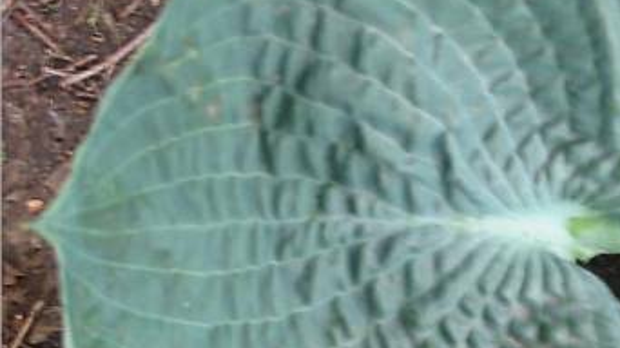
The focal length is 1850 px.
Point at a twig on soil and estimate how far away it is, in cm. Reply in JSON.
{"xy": [104, 62], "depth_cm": 73.4}
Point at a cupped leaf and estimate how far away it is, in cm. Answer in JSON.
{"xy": [432, 222], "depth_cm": 48.1}
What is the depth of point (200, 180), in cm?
46.3
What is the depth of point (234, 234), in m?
0.465
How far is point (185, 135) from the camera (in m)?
0.461
